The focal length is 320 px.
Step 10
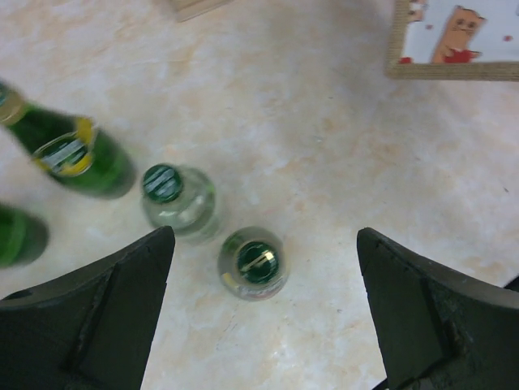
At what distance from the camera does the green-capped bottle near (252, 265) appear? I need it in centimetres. 17.7
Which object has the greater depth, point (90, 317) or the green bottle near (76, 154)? green bottle near (76, 154)
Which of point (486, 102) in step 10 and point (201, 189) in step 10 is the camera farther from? point (486, 102) in step 10
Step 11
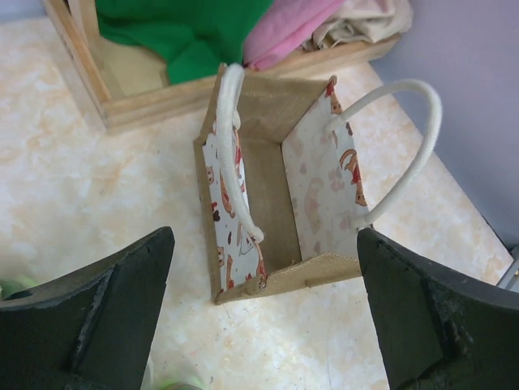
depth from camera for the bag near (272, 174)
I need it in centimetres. 46.2
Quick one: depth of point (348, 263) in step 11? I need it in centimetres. 28.5
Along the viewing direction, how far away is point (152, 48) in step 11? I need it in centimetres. 44.1
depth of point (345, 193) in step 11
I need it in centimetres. 33.9
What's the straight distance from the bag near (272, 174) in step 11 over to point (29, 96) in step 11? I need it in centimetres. 32.3
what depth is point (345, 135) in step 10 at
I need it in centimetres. 39.8
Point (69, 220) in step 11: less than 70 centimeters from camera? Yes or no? Yes.
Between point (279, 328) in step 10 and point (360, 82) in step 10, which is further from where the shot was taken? point (360, 82) in step 10
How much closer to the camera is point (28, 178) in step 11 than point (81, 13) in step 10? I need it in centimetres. 6.4
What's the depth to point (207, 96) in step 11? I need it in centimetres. 43.7
